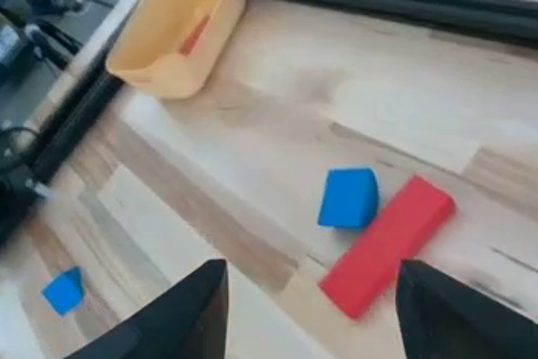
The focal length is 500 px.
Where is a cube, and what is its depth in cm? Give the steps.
Position in the image: (350, 195)
Edges: (345, 229), (354, 168)
Span in pixels = sqrt((354 - 345)^2 + (229 - 168)^2) = 62 px
Physical span ≈ 4.1 cm
Depth = focal length * physical span / span in pixels = 500 * 4.1 / 62 = 33.1 cm
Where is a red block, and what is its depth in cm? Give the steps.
Position in the image: (408, 220)
Edges: (336, 303), (436, 189)
Span in pixels = sqrt((436 - 336)^2 + (303 - 189)^2) = 152 px
Physical span ≈ 8.9 cm
Depth = focal length * physical span / span in pixels = 500 * 8.9 / 152 = 29.3 cm
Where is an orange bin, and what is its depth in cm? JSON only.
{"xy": [177, 32], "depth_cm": 56.6}
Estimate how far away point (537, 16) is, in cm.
30.4
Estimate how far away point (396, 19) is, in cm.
39.1
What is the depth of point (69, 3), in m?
3.375
